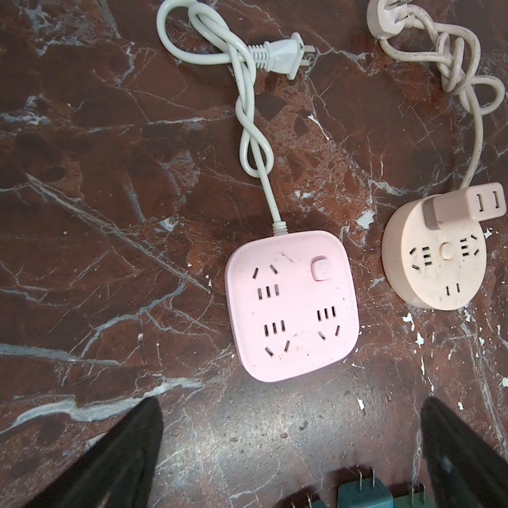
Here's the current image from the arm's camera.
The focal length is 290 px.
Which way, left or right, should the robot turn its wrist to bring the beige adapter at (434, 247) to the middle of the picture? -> right
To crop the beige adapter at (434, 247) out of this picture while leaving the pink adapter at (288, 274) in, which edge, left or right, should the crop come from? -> right
